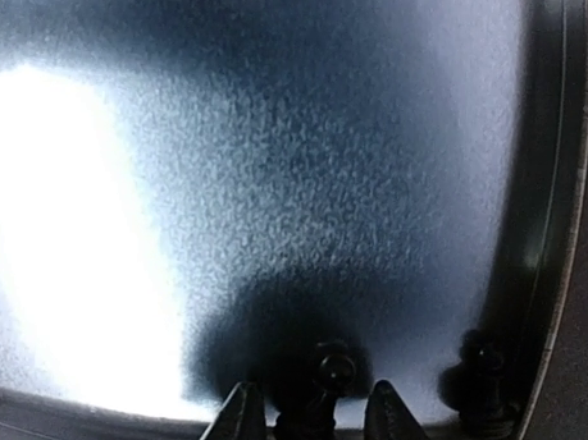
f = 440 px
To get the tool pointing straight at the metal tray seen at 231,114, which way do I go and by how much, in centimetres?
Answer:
left 2 cm, up 6 cm
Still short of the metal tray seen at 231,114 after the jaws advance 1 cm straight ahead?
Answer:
yes
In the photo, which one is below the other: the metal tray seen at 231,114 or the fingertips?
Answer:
the fingertips
